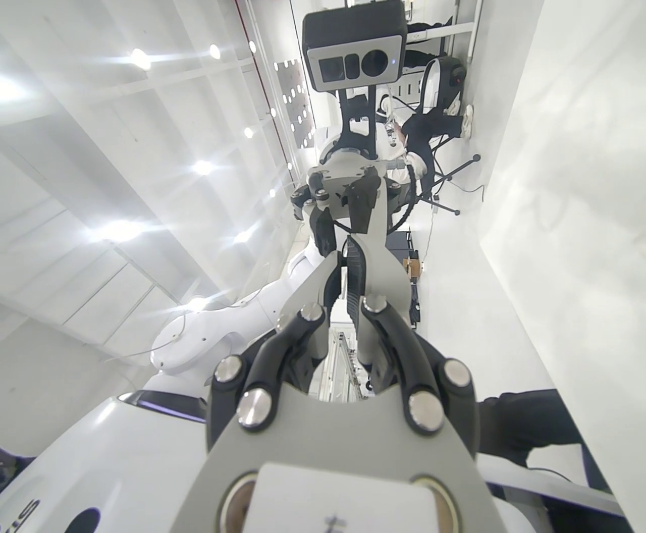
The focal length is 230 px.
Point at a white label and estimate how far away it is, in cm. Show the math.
Location: (292, 498)
Opposite edges: (252, 497), (433, 497)
Size in the image = 433 − 252 = 181 px
True size ≈ 3.6 cm
Depth = focal length × true size ÷ size in the image = 230 × 3.6 ÷ 181 = 4.6 cm
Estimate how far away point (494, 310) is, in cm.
170.0
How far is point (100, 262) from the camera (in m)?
3.366
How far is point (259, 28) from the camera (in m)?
5.012
